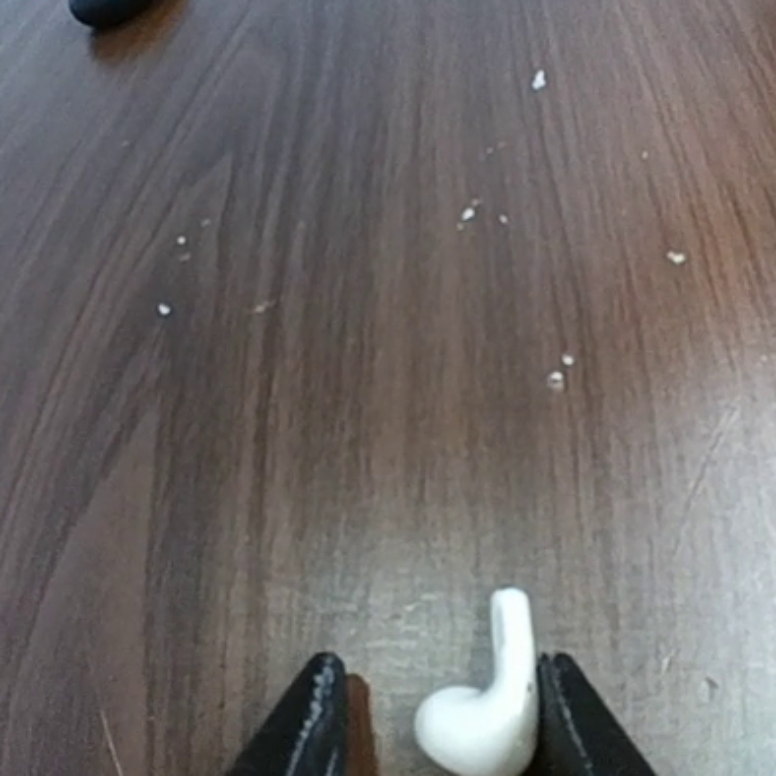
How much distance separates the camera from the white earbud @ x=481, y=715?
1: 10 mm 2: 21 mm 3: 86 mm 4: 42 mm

3

